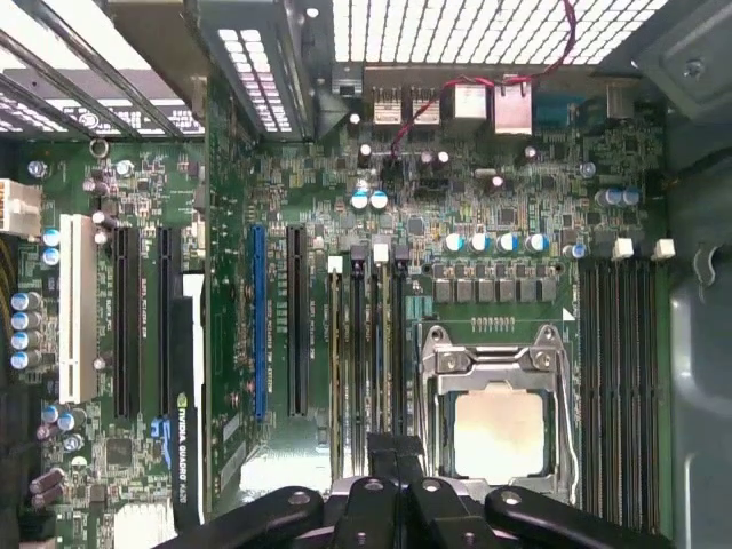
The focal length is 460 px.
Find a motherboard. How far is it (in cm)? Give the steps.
Location: (299, 300)
Edge pixels: (40, 318), (662, 303)
Span in the image = √((662 - 40)² + (318 - 303)²) = 622 px
Actual span ≈ 30.5 cm
Distance = focal length × actual span / span in the image = 460 × 30.5 / 622 = 22.6 cm
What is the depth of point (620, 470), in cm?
22.2
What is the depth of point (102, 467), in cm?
21.6
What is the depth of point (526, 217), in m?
0.226
